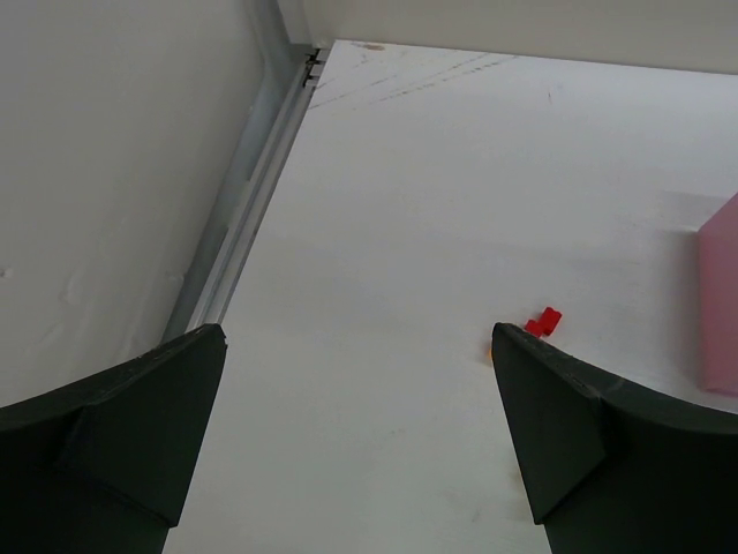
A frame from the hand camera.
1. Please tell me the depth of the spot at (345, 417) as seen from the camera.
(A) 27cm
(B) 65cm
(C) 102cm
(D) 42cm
D
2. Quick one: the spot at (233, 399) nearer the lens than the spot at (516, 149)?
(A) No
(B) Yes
B
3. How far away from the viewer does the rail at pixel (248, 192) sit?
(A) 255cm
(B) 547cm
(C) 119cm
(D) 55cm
D
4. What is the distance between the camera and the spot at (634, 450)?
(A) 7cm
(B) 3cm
A
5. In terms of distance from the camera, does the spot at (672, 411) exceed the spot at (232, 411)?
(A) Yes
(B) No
B
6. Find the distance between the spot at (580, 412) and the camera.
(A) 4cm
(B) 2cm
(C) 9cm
C
